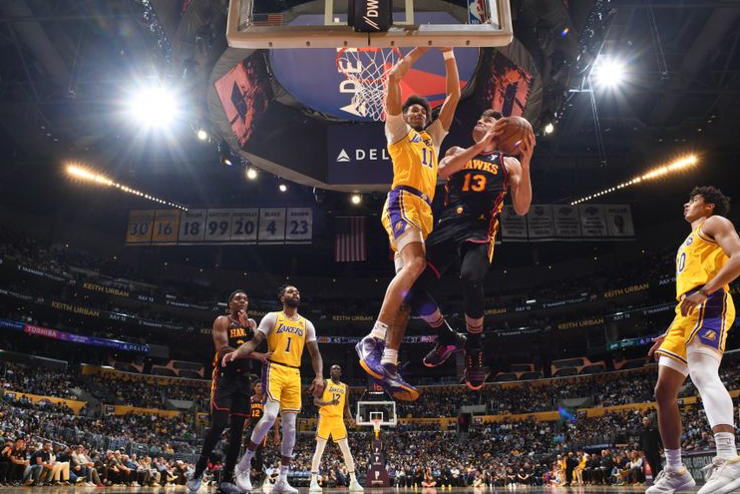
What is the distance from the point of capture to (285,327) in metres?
7.04

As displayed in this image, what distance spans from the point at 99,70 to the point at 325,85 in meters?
11.8

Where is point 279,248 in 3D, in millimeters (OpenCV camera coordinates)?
(-6117, 134, 38013)

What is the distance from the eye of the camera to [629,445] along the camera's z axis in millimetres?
22157

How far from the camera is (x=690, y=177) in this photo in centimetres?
2675

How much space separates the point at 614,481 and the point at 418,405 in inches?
793

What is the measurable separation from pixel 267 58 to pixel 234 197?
816 inches

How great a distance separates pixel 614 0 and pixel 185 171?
21145mm

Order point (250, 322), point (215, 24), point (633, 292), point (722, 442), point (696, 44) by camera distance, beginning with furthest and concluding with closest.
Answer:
point (633, 292), point (696, 44), point (215, 24), point (250, 322), point (722, 442)

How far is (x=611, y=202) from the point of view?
94.7ft

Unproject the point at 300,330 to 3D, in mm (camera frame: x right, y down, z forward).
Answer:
(-885, 1071, 7170)

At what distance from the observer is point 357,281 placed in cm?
4092

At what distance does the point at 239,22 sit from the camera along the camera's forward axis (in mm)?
4337

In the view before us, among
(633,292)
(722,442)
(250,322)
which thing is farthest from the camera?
(633,292)

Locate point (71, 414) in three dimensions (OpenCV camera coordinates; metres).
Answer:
(-12.84, 7.20, 24.31)

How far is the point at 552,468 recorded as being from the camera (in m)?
23.9

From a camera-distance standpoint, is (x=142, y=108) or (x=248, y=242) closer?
(x=142, y=108)

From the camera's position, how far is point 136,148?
2391 centimetres

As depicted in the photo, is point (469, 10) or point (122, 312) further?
point (122, 312)

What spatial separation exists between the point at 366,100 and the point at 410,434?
957 inches

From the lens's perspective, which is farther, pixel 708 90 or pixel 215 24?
pixel 708 90

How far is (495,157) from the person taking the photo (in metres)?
4.64

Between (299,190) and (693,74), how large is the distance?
16580 millimetres
